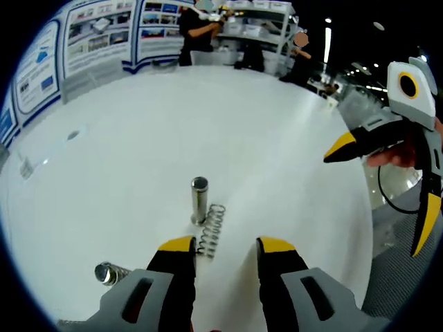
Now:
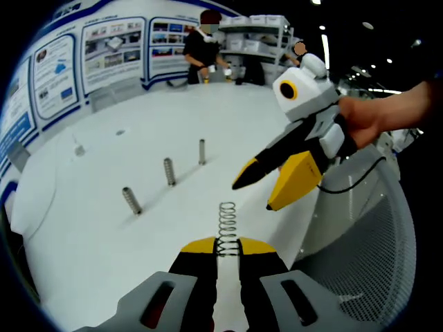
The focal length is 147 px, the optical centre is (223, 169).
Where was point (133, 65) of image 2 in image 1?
[119, 47]
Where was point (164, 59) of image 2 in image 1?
[154, 40]
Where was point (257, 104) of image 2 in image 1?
[267, 92]
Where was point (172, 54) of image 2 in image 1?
[164, 36]
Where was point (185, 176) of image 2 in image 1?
hidden
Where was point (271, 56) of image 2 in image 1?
[274, 42]
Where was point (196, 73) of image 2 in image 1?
[189, 54]
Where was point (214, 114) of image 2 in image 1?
[213, 102]
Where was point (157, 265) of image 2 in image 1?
out of view
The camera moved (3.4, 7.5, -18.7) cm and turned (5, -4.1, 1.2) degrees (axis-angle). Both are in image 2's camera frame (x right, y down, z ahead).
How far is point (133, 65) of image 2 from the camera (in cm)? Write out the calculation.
Match in image 1: (119, 47)
Lens distortion: too large to triangulate
Depth by eye ~ 136.8 cm
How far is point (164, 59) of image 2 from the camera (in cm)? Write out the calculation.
Match in image 1: (154, 40)
Lens distortion: too large to triangulate
Depth by eye ~ 167.2 cm
